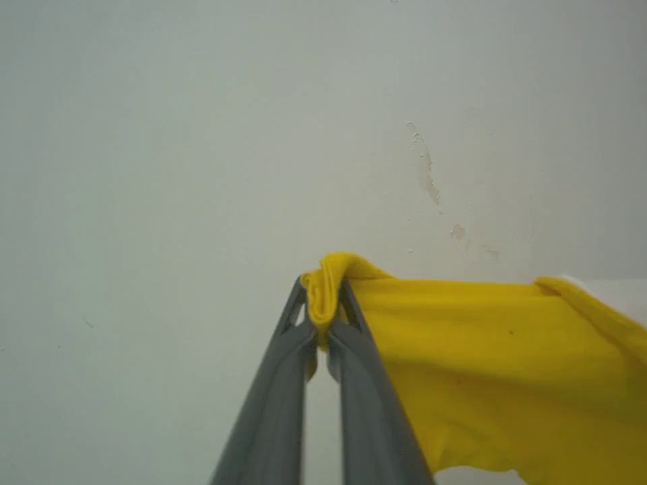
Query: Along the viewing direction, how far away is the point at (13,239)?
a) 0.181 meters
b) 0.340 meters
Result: b)
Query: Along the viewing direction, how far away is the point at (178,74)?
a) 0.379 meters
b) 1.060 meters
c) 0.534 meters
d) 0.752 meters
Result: a)
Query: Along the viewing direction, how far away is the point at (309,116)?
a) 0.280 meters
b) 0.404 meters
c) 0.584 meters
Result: b)
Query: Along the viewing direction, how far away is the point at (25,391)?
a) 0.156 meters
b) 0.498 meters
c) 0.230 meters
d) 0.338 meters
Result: d)
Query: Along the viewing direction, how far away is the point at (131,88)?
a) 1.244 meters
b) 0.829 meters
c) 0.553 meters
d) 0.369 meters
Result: d)
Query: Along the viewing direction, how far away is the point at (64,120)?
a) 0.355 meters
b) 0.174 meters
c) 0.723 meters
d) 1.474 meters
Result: a)
